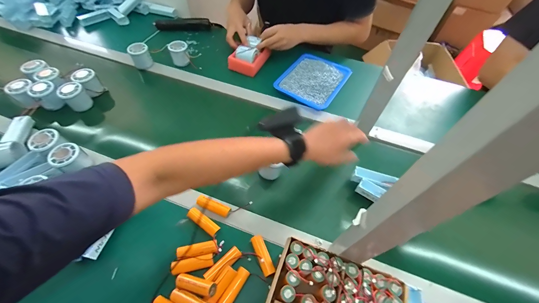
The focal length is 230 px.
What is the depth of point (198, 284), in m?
0.372
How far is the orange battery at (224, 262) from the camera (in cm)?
41.0
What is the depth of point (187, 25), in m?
0.862
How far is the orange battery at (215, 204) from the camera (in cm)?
46.2
